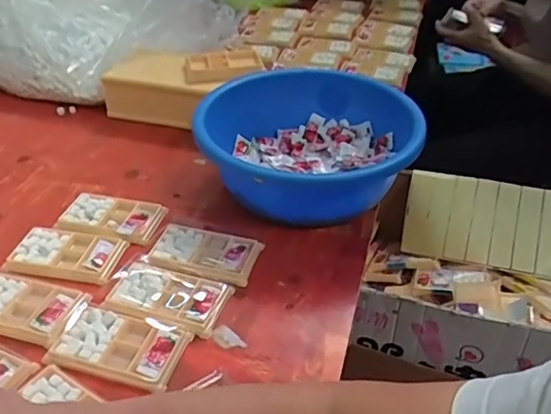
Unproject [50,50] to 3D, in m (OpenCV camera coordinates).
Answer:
(-0.421, -0.294, 1.016)

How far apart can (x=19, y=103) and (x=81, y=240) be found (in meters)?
0.49

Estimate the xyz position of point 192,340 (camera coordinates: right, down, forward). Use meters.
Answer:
(-0.092, 0.147, 0.599)

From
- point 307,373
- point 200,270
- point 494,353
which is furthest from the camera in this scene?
point 494,353

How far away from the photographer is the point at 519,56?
1135mm

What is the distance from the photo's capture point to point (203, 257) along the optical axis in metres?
0.68

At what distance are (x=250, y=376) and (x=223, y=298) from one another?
0.11 m

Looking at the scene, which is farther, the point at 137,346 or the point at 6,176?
the point at 6,176

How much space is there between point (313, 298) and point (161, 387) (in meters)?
0.20

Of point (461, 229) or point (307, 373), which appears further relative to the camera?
point (461, 229)

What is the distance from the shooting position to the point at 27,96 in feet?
3.47

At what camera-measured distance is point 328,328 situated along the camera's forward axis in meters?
0.62

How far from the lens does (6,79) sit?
3.450ft

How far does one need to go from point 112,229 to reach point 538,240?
2.716ft

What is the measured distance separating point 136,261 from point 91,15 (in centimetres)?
66.2

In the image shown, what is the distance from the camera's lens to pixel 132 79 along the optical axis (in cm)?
99.4

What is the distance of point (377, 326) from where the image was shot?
2.775 ft

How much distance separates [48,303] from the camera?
0.63 m

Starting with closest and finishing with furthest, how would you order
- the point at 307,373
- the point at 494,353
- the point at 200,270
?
the point at 307,373, the point at 200,270, the point at 494,353

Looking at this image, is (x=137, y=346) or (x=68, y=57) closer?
(x=137, y=346)

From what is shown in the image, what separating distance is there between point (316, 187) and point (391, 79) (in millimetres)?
551

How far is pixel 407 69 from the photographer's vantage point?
1.16 metres

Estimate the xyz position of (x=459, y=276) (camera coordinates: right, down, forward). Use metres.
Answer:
(0.343, 0.130, 1.013)
